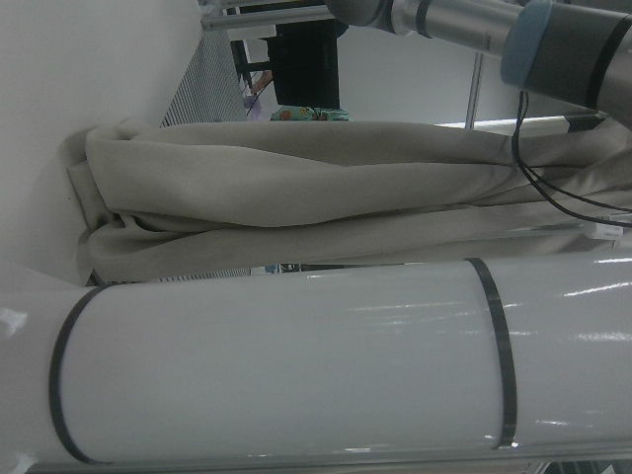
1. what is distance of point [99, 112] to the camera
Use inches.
28.2 inches
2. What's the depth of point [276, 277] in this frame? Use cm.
31.3 centimeters
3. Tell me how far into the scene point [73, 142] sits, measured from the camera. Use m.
0.642 meters
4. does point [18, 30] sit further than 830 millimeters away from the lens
no
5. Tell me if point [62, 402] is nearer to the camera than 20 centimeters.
no
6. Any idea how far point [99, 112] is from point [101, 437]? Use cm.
58.4 centimeters
